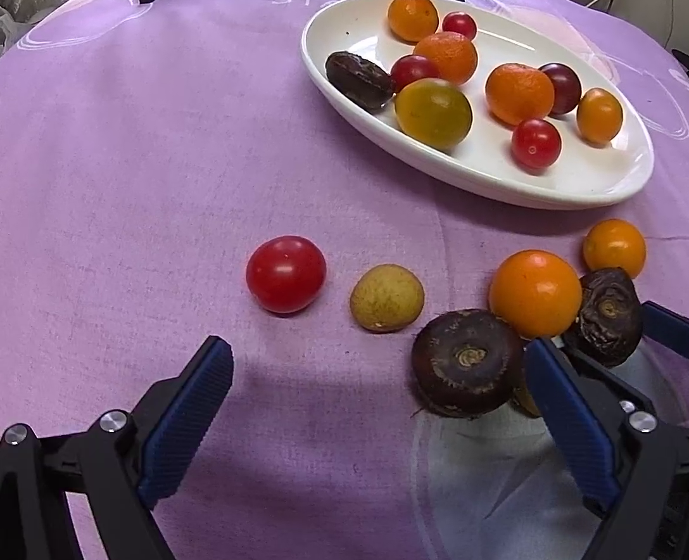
Check: point (106,63) nearer than 11 cm to camera? no
Compute the depth of point (253,258) in camera coordinates. 14.3 cm
If you measured straight from point (613,320) to point (372,360) with a ruler, what would you get? 10.7 cm
depth from camera for point (613,320) 14.1 cm
Please determine how far apart point (377,277) and point (106,63) are. 26.7 cm
In the actual world, point (571,501) is how far from point (253,258)? 16.1 cm
Point (377,277) — depth? 14.3 cm
Tell me: point (572,108) or point (372,360), which is nearer the camera? point (372,360)
